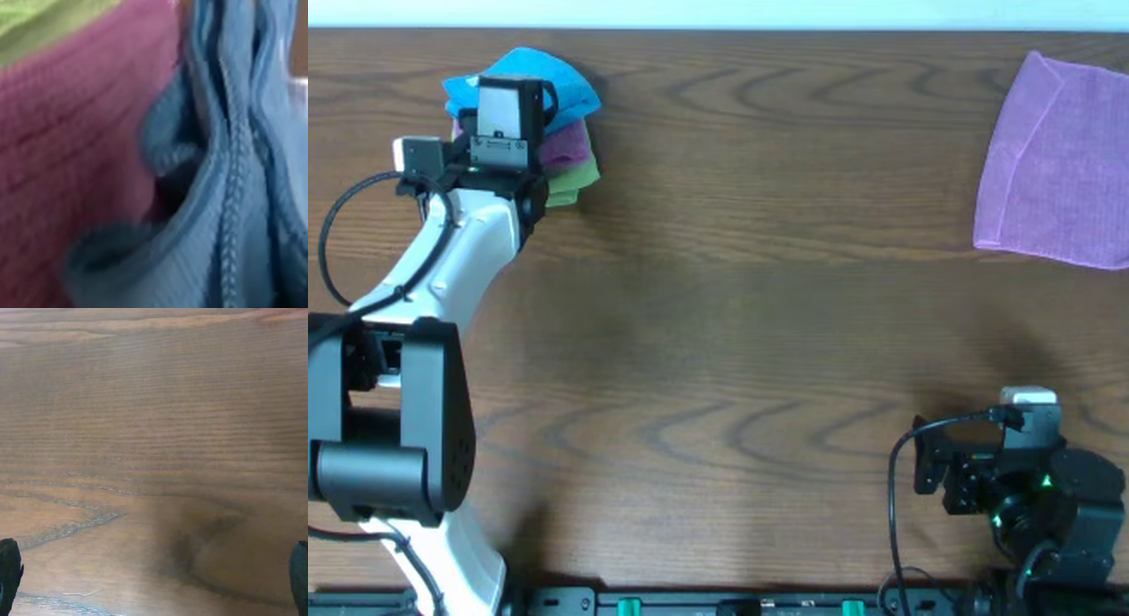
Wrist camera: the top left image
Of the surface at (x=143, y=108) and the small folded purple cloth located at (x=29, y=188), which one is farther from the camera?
the surface at (x=143, y=108)
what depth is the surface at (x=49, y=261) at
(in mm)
approx. 133mm
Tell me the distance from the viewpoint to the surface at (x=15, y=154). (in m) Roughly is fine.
approx. 0.12m
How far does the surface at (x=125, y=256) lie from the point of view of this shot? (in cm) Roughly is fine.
approx. 14cm
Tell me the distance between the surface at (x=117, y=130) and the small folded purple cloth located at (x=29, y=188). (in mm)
approx. 30mm
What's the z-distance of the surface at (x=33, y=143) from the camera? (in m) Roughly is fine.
approx. 0.13m
